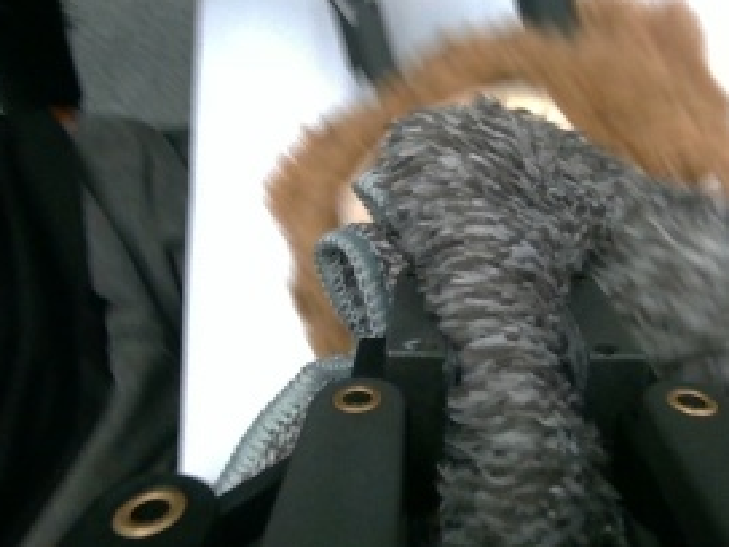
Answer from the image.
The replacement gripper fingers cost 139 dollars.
### the depth at the point at 668,89? Report lengths in inches.
5.9

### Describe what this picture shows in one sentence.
A black gripper holds a fluffy grey cloth above a white surface, with a blurry brown furry object behind it and dark clothing at the left.

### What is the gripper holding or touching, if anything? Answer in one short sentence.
It is holding a fluffy grey cloth.

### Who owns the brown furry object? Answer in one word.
Unknown

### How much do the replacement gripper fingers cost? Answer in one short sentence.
They cost 139 dollars.

